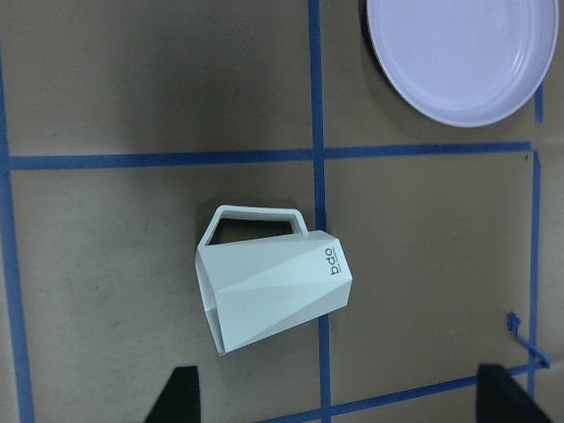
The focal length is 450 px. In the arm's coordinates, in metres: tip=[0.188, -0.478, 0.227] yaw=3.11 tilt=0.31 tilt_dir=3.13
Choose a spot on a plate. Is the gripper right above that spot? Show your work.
Plate: pixel (464, 39)
Spot straight below the gripper: (250, 267)
Gap right in the picture ≈ 0.217 m
Gap up in the picture ≈ 0.186 m
Picture right, in the arm's axes = (cos(yaw), sin(yaw)) = (cos(3.11), sin(3.11)) = (-1.000, 0.032)
Picture up, in the arm's axes = (-sin(yaw), cos(yaw)) = (-0.032, -1.000)
Move = gap right · picture right + gap up · picture up = 0.217 · (-1.000, 0.032) + 0.186 · (-0.032, -1.000) = (-0.223, -0.179) m
Target = tip + move = (0.188, -0.478) + (-0.223, -0.179) = (-0.035, -0.657) m
Length of the move = √((-0.223)² + (-0.179)²) = 0.286 m
Lined up (within 0.02 m)? 0.286 ≥ 0.02, so no
